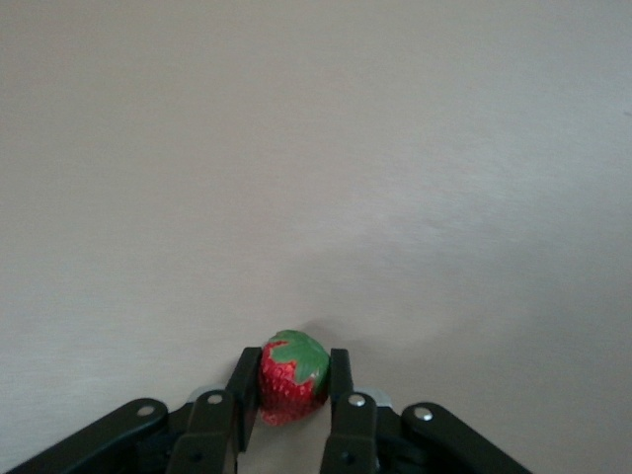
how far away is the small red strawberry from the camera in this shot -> Roughly 0.13 m.
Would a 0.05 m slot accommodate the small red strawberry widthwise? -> yes
